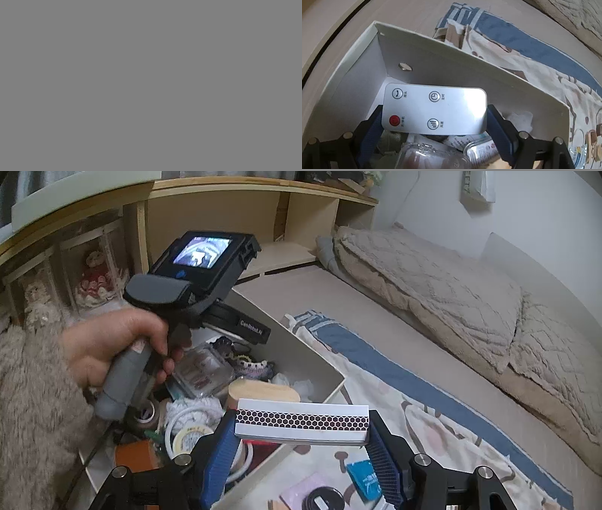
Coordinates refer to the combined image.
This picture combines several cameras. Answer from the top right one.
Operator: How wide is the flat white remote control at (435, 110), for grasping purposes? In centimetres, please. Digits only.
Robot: 3.9
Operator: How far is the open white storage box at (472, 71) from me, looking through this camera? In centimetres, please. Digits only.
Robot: 13.6
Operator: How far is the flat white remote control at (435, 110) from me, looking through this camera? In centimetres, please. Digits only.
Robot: 10.3
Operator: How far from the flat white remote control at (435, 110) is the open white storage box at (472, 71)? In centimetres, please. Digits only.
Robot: 5.8
